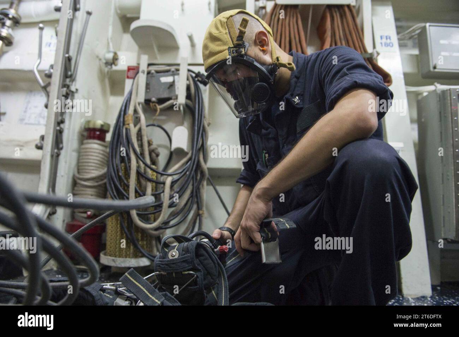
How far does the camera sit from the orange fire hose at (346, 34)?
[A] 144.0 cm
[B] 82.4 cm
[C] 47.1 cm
[A] 144.0 cm
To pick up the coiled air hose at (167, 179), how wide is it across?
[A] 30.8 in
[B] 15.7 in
[B] 15.7 in
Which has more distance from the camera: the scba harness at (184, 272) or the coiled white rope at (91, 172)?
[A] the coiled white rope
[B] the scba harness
[A] the coiled white rope
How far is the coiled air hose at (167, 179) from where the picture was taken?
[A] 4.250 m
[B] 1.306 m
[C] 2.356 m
[B] 1.306 m
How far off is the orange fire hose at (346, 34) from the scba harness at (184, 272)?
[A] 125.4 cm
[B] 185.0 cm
[A] 125.4 cm
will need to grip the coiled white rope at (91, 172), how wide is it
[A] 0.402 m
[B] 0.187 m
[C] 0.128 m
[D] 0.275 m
[C] 0.128 m
